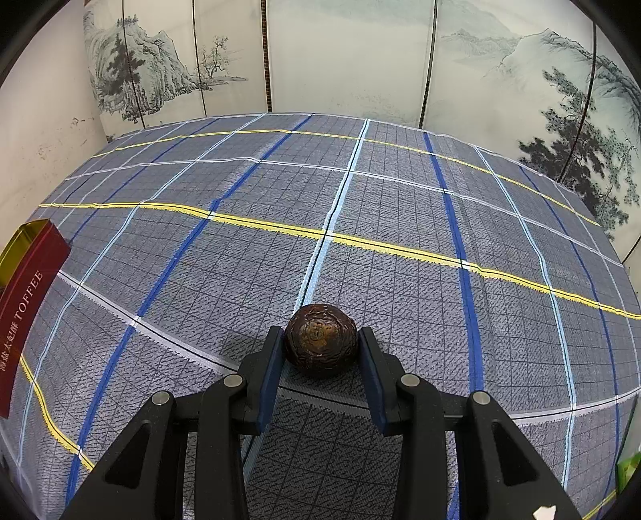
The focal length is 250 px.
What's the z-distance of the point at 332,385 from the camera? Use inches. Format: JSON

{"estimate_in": 4.4}

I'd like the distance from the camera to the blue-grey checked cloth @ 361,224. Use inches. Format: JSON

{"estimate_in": 7.3}

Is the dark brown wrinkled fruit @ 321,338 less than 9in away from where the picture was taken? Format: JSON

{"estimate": true}

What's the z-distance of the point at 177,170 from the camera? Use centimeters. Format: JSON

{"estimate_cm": 26.3}

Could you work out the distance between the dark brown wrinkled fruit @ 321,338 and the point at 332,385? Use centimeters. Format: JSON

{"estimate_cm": 2.7}

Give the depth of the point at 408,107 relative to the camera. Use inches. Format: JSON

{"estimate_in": 22.9}

